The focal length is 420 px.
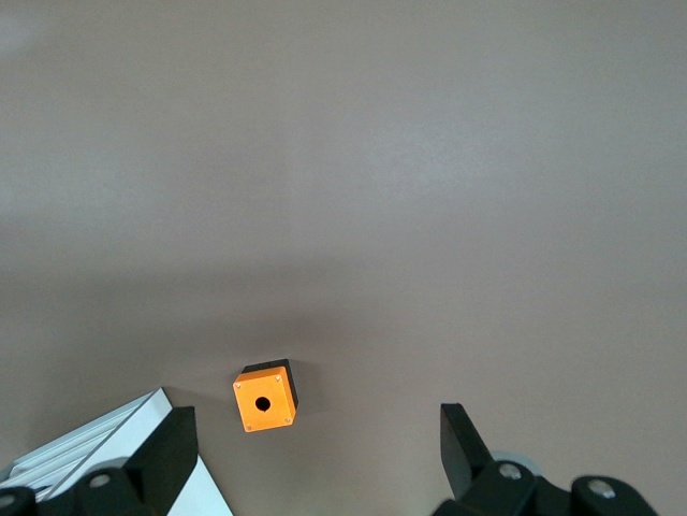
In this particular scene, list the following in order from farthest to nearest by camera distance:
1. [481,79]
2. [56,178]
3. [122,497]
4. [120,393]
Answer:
1. [120,393]
2. [56,178]
3. [481,79]
4. [122,497]

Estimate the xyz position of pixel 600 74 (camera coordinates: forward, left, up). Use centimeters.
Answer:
(56.9, -35.2, 25.6)

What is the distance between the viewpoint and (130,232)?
632 millimetres

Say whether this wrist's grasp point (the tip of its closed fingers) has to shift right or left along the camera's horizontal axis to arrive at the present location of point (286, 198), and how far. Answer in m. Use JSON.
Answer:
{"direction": "left", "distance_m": 0.078}

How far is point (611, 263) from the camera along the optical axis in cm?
60.6

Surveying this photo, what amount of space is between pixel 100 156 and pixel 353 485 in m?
0.651

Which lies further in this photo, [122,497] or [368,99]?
[368,99]

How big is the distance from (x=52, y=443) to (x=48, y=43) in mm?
615

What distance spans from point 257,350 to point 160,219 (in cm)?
24.9

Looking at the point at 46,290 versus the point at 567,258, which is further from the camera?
the point at 46,290

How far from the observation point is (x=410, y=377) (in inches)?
25.44

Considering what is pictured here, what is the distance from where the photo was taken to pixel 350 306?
2.079ft

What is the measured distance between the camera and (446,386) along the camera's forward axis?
645 millimetres

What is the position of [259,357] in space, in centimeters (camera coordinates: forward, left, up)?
(65.3, 13.7, -15.3)

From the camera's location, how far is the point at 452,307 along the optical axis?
2.056 ft

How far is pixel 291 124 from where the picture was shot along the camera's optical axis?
1.960ft

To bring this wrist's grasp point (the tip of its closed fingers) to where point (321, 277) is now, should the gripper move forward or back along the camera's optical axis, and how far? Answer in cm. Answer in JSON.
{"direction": "forward", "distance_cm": 46.5}

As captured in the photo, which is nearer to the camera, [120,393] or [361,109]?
[361,109]

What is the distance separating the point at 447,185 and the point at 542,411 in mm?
382

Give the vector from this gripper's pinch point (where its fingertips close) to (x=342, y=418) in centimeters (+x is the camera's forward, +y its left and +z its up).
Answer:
(49.8, -0.6, -19.4)

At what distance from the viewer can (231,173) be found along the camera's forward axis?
61.2cm

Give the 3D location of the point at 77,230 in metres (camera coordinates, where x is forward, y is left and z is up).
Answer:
(0.635, 0.414, 0.045)

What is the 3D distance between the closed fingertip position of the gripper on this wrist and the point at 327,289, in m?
0.468

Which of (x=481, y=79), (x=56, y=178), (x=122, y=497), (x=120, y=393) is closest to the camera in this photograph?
(x=122, y=497)

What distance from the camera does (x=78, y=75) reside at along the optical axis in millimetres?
601

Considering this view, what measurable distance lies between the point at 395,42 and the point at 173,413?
1.881 feet

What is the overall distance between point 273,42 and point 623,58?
484mm
